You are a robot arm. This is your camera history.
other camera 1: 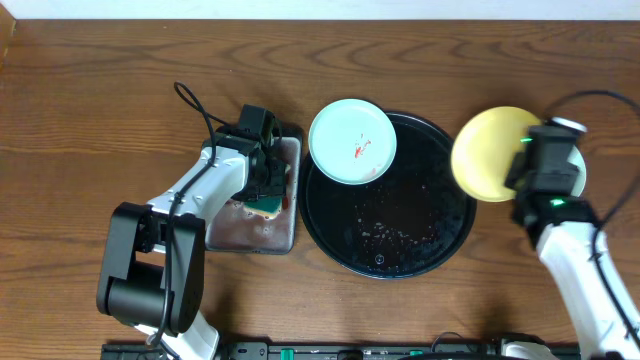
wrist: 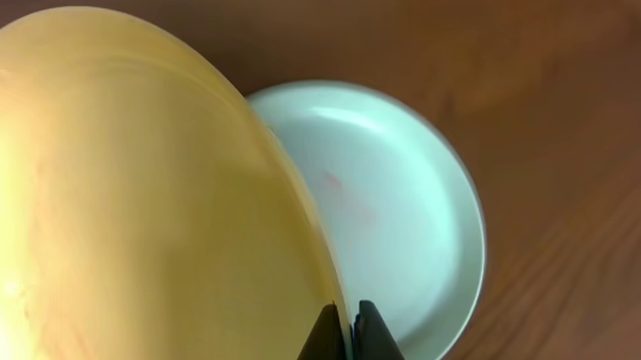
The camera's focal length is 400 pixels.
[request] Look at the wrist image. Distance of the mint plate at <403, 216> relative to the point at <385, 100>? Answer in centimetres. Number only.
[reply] 7.9
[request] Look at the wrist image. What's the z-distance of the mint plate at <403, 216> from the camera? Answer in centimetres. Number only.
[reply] 25.9
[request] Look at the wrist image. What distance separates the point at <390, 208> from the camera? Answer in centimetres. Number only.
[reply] 26.0
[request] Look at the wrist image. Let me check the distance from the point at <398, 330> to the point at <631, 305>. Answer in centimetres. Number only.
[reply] 17.4
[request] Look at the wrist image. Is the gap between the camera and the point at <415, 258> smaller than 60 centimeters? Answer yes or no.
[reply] Yes
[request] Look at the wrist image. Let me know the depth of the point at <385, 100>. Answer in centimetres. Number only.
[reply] 26.9
